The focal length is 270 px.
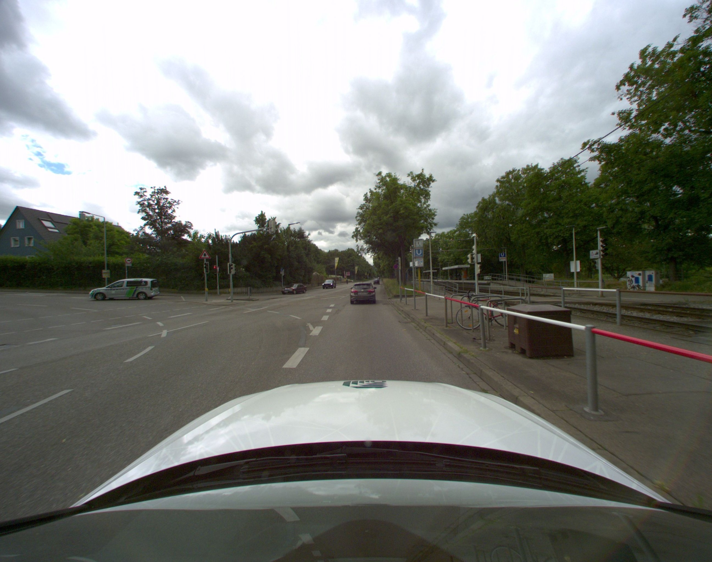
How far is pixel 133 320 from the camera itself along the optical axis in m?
12.2

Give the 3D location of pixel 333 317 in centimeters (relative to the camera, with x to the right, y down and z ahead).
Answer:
(-119, 165, 1158)

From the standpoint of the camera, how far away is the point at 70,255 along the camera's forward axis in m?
30.9

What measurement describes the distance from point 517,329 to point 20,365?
998 cm

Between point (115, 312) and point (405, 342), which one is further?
point (115, 312)

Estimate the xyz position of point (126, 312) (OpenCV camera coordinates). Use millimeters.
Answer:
(-13606, 1900, 15478)

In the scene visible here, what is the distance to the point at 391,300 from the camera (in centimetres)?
2100

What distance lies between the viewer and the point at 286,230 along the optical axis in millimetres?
45750

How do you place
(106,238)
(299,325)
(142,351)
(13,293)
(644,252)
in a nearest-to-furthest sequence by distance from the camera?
(142,351), (299,325), (644,252), (13,293), (106,238)

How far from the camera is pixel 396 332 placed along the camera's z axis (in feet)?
26.4

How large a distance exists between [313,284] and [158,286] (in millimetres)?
37378

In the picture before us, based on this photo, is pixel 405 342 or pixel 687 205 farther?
pixel 687 205

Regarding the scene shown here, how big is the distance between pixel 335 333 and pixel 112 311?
53.6 ft

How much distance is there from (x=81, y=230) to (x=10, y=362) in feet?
153

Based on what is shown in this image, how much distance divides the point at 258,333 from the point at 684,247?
26.0m

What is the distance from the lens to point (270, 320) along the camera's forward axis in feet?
36.2

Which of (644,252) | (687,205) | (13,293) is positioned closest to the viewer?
(687,205)

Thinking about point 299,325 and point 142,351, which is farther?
point 299,325

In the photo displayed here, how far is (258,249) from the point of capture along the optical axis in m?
34.5

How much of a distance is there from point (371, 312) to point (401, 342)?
6971 mm

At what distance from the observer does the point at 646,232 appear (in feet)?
67.4

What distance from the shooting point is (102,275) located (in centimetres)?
2967

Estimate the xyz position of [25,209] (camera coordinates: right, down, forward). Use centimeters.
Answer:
(-4814, -990, 3820)
